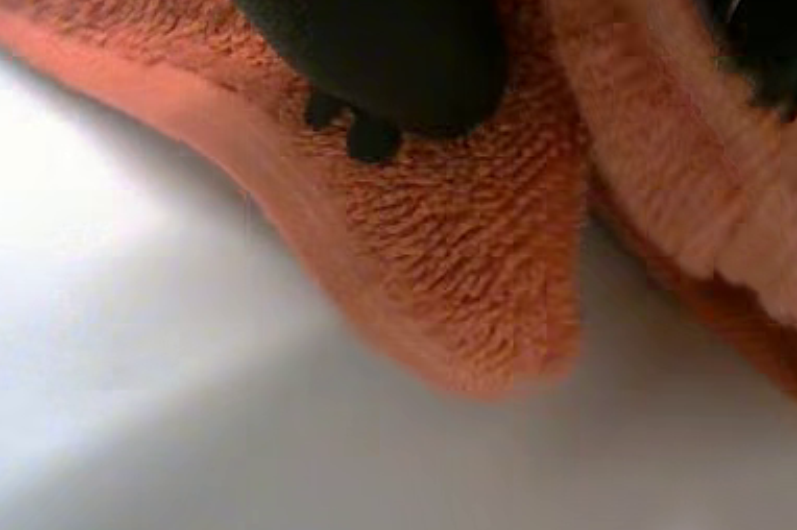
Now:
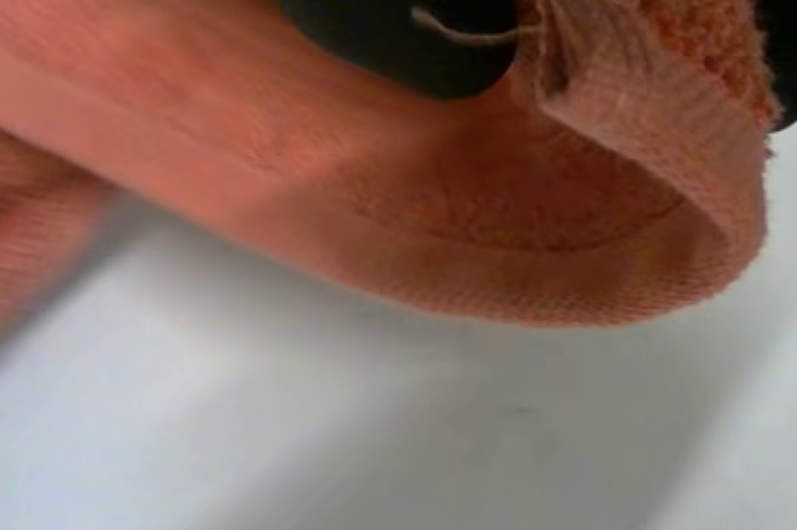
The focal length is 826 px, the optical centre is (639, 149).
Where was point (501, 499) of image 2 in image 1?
out of view
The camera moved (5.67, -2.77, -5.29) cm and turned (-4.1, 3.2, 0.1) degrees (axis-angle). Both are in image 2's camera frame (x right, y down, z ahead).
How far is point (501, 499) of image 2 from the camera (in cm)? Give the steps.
Match in image 1: out of view, so can't triangulate
Depth ≈ 19.1 cm
